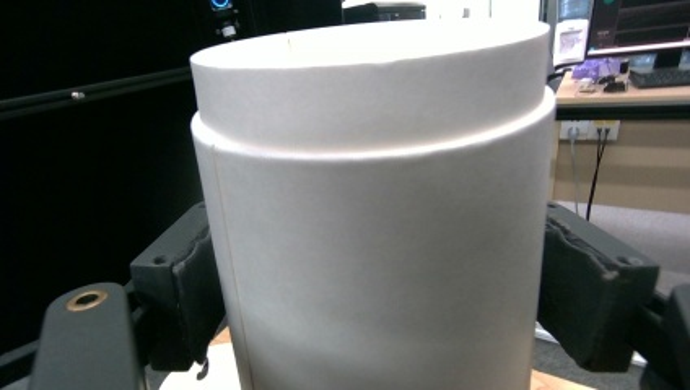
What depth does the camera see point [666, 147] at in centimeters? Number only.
118

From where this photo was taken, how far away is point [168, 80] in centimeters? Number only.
104

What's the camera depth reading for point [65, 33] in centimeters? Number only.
82

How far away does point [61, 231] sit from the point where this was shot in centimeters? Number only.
89

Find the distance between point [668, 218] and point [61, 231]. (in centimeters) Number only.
252

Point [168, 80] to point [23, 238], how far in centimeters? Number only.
54

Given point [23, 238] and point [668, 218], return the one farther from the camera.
point [668, 218]

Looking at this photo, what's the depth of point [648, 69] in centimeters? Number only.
138

